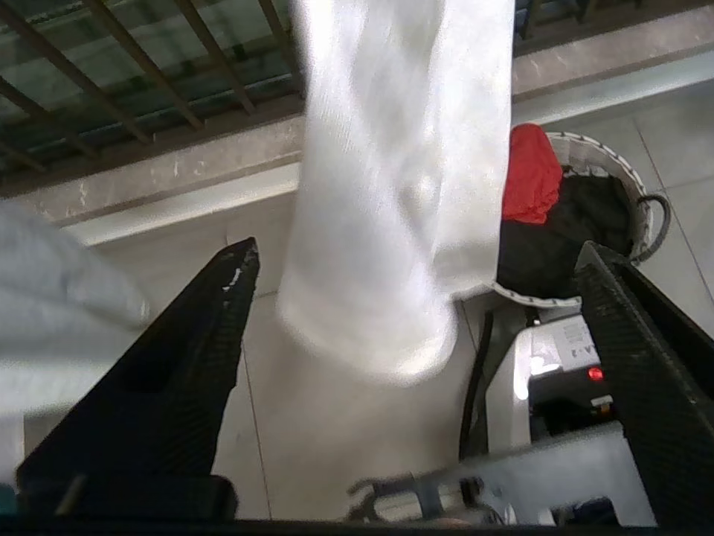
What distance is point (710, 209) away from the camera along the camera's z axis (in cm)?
116.2

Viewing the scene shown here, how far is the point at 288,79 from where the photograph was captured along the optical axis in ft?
3.514

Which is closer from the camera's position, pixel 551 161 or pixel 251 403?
pixel 551 161

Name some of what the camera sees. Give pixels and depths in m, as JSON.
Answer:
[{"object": "dark railing", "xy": [123, 68], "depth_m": 0.965}, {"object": "black garment", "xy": [568, 231], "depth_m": 0.923}, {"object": "red cloth", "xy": [531, 174], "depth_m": 0.914}, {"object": "laundry basket", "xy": [599, 157], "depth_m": 0.940}]

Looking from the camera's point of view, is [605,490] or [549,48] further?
[549,48]

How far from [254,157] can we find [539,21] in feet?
2.329

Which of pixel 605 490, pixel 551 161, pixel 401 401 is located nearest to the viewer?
pixel 605 490

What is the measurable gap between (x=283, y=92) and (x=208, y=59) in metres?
0.185

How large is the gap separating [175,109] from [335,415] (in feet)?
2.646

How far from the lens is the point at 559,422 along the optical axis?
2.920 ft

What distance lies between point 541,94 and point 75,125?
1.038 meters

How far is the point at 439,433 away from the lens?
44.59 inches

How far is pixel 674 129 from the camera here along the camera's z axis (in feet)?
4.053

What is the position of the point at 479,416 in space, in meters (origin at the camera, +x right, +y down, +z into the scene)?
(0.251, 0.305, 0.976)

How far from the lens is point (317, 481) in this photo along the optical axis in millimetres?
1154

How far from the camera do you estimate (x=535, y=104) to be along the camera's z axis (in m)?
1.123

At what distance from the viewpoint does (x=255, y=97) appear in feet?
3.643

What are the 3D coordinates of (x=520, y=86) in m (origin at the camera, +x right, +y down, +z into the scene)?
(0.370, -0.411, 1.082)
